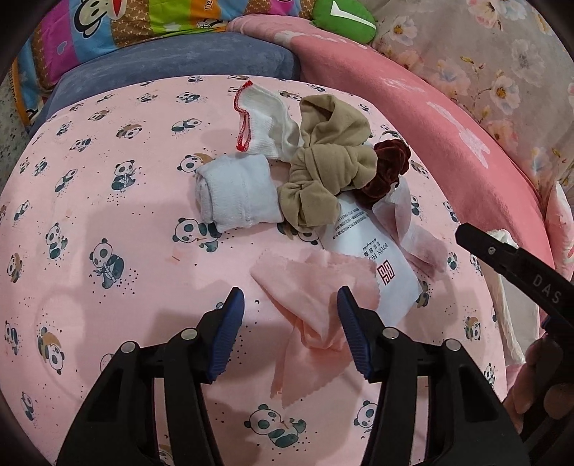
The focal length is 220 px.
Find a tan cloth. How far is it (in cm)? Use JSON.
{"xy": [323, 169], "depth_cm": 13.5}
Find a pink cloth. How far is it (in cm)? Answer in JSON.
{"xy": [319, 298], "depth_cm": 12.4}
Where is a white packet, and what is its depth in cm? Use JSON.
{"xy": [397, 295], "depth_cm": 15.3}
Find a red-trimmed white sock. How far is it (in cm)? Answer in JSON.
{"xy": [266, 118], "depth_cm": 13.9}
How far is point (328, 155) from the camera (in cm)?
13.3
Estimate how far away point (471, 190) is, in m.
0.34
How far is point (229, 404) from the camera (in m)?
0.10
